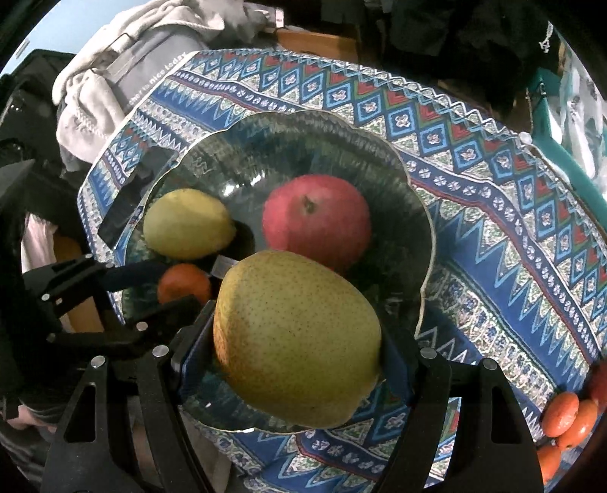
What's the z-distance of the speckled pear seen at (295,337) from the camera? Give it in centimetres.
around 7.7cm
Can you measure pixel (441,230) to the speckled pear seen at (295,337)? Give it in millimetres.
around 127mm
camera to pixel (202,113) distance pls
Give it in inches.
around 10.7in
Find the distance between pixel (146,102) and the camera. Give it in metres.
around 0.318m
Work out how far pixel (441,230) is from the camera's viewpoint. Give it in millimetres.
around 140mm
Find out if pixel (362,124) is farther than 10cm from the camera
yes
